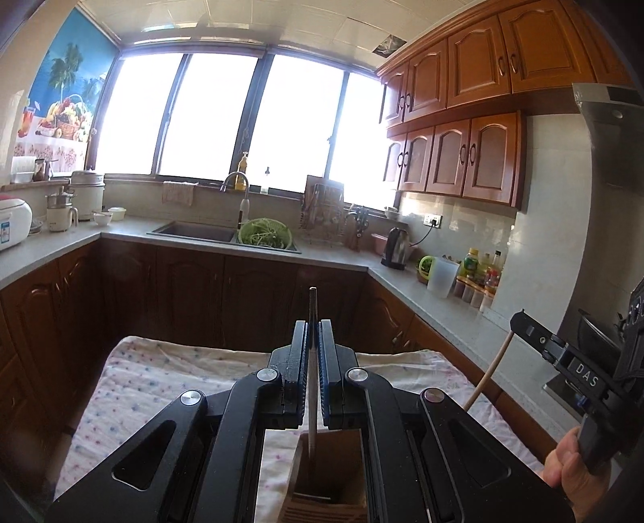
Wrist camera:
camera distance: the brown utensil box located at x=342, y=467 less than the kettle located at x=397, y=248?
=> yes
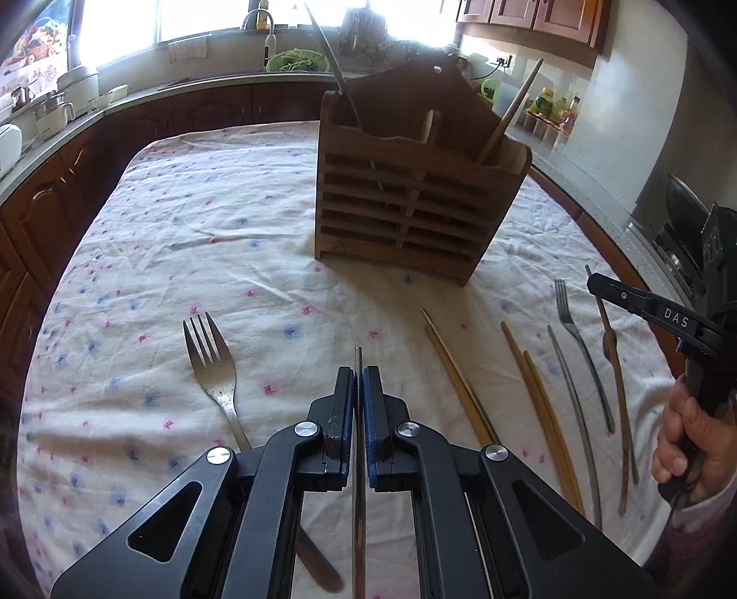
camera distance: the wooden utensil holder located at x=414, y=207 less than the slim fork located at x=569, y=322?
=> yes
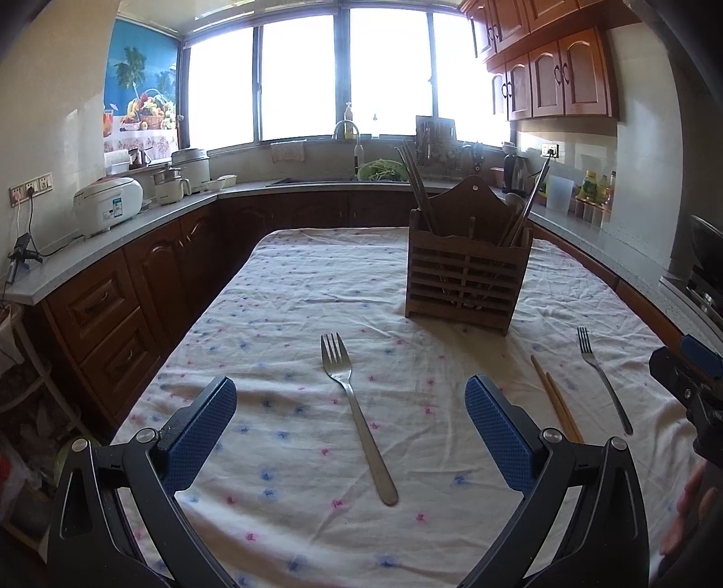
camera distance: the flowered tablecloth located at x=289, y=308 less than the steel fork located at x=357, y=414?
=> no
